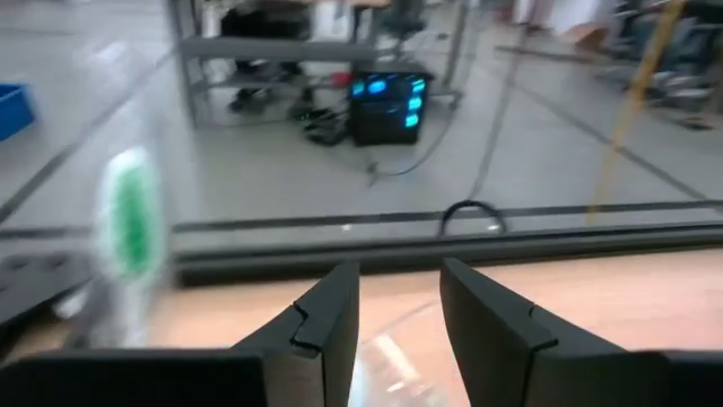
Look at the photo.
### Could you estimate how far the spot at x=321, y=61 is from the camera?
Around 2276 mm.

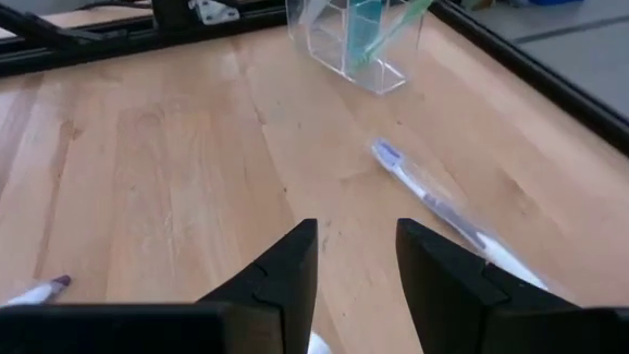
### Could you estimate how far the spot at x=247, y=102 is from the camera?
Around 389 mm.

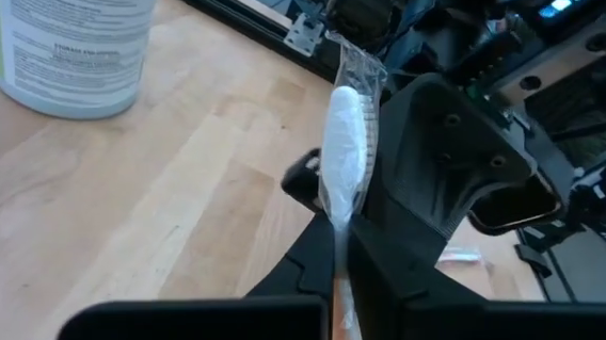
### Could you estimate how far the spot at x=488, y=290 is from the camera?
Around 386 mm.

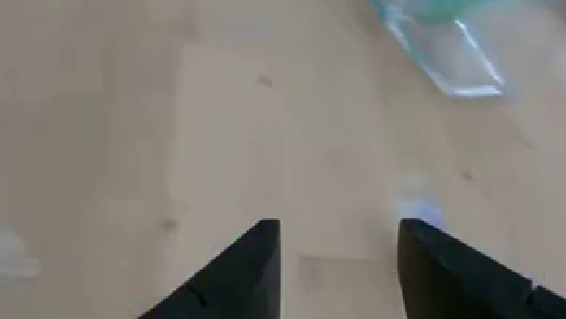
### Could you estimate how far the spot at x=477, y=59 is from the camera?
Around 301 mm.

